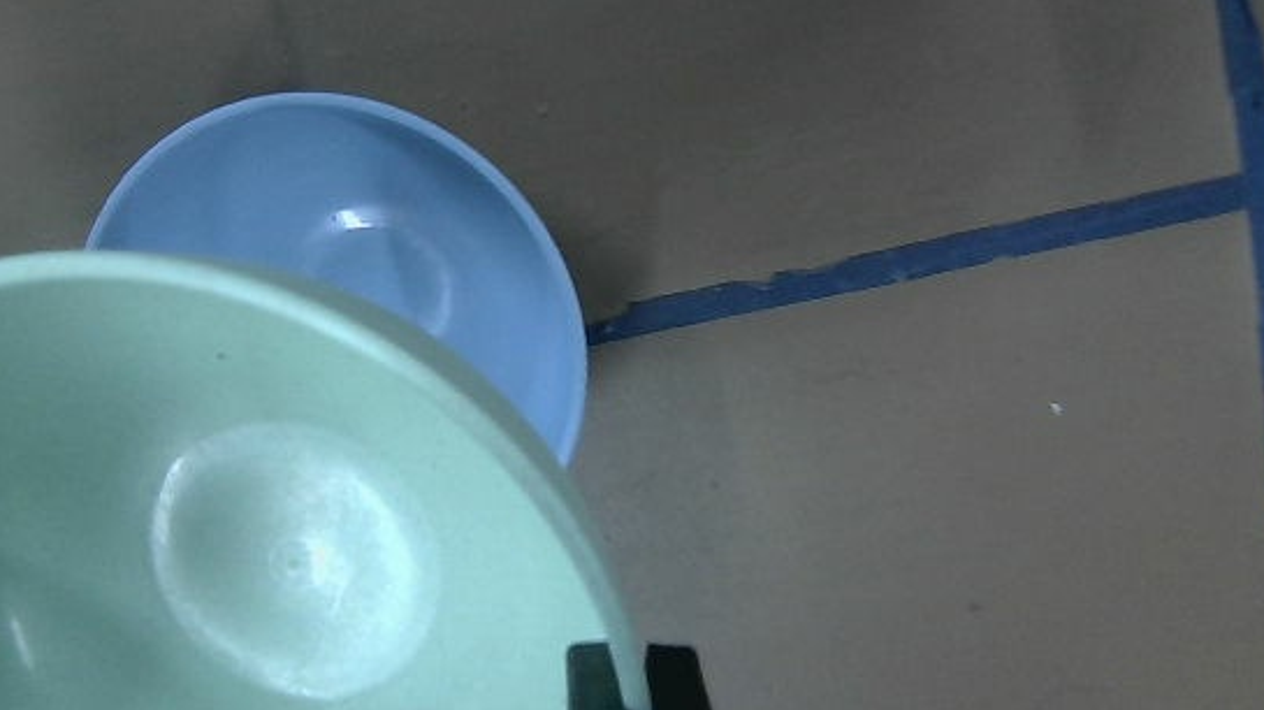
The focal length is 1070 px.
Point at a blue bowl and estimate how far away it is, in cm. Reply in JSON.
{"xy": [362, 242], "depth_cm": 30.9}
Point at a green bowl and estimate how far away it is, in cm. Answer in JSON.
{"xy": [179, 581], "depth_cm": 20.3}
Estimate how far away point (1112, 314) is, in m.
0.298
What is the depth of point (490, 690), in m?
0.187
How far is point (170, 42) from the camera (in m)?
0.315
